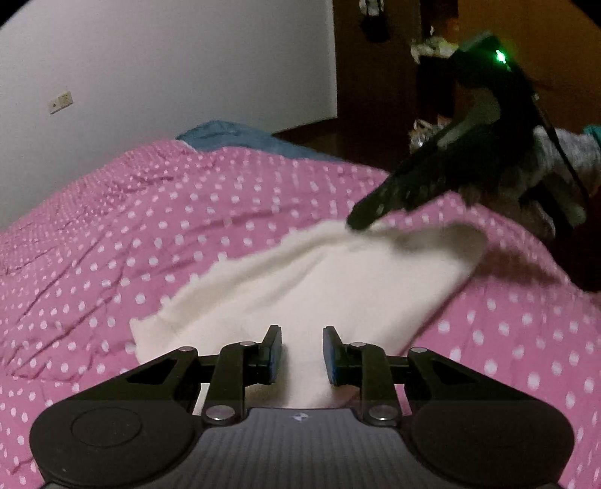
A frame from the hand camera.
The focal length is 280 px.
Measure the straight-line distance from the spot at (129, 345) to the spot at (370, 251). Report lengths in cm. About 22.6 cm.
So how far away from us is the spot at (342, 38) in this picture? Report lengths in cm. About 198.4 cm.
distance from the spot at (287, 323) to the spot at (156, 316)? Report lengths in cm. About 10.9 cm.
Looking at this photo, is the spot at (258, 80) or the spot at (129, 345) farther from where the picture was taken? The spot at (258, 80).
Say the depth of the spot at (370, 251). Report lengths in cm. About 24.0 cm.
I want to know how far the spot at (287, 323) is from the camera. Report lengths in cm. About 18.5 cm.
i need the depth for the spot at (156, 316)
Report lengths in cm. About 20.0 cm.
